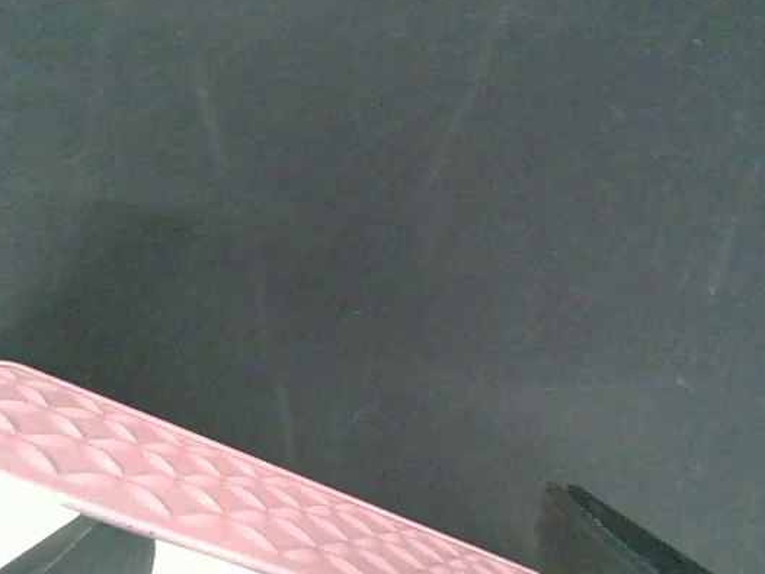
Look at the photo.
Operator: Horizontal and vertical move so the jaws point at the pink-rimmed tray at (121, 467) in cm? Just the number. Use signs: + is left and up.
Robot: 4, 1
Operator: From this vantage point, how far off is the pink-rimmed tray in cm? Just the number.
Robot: 9
